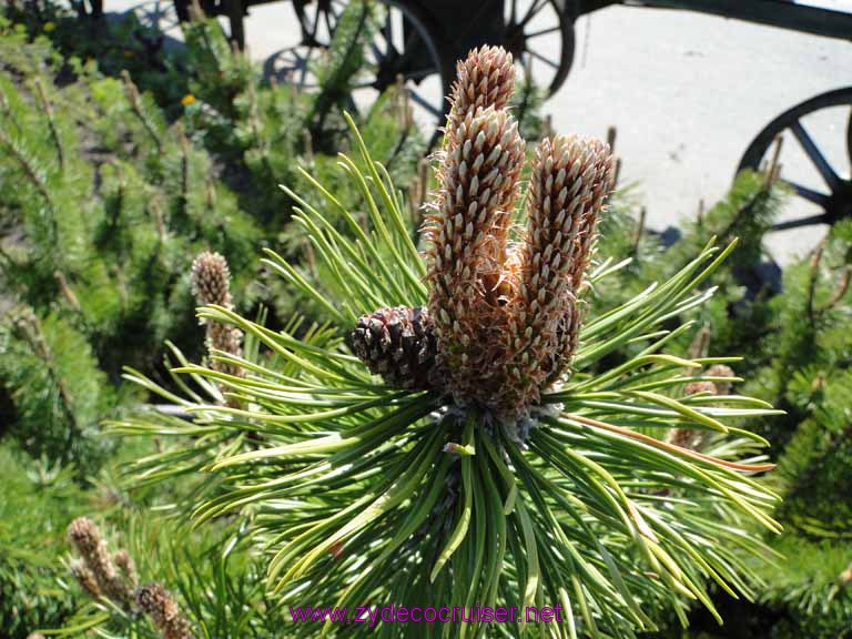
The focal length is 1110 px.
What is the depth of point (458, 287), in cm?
20.9
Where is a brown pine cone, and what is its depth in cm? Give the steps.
Position in the image: (399, 346)
Endpoints: (362, 315), (440, 381)
Size in the image = √((440 - 362)² + (381 - 315)²) = 102 px
Real size ≈ 2.1 cm
Distance = focal length · real size / size in the image = 1110 · 2.1 / 102 = 22.9 cm
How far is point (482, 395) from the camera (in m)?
0.228
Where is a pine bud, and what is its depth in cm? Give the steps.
Position in the image: (473, 244)
Endpoints: (459, 395), (486, 109)
Size in the image = √((486 - 459)² + (395 - 109)²) = 287 px
Real size ≈ 5.3 cm
Distance = focal length · real size / size in the image = 1110 · 5.3 / 287 = 20.5 cm
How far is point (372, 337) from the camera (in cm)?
22.0
